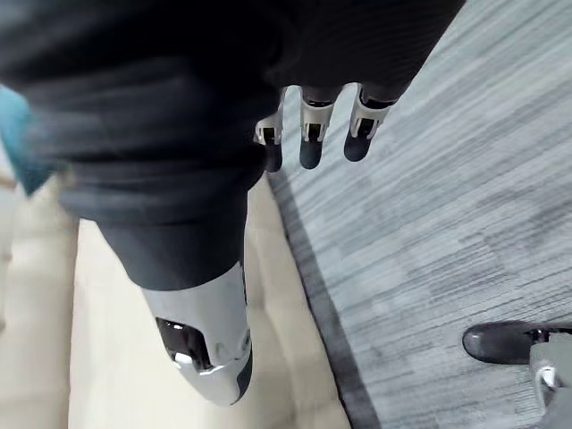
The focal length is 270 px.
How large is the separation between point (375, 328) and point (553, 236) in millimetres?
342

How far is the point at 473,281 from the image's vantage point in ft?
1.604

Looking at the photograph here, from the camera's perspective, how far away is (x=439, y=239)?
1.756 ft

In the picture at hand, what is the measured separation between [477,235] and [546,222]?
0.324 ft

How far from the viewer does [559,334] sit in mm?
387

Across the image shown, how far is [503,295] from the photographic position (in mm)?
458

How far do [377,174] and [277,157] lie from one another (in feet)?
1.790

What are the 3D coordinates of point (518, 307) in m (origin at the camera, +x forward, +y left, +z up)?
(0.441, -0.397, -0.136)

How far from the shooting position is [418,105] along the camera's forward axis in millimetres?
623

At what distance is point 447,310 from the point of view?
1.650 feet

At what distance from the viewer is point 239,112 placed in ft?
0.170

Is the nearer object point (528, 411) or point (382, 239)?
point (528, 411)

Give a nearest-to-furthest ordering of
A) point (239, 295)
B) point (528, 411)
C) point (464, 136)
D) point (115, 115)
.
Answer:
point (115, 115) → point (239, 295) → point (528, 411) → point (464, 136)

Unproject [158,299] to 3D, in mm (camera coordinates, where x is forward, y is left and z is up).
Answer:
(65, 29, -18)

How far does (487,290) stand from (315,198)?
0.421m

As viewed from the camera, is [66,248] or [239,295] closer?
[239,295]

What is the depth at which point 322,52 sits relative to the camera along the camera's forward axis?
0.211 feet

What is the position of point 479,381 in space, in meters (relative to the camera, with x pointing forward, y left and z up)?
(0.453, -0.340, -0.265)

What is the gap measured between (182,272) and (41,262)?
1.033m

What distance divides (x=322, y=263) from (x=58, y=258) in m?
0.734

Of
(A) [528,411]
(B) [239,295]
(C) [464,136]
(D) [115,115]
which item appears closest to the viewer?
(D) [115,115]

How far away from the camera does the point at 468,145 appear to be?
0.540 metres

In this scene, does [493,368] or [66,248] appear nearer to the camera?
[493,368]
